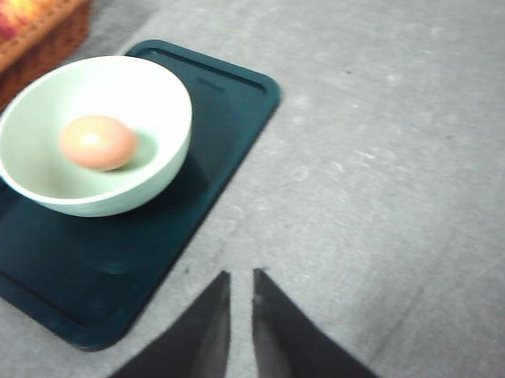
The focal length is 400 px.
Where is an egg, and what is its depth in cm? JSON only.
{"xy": [96, 141], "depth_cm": 27.8}
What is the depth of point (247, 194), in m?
0.31
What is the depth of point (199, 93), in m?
0.36
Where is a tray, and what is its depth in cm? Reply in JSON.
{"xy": [81, 276], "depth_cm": 27.4}
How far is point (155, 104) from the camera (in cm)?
31.2
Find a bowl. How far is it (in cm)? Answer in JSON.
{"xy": [129, 88], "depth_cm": 31.5}
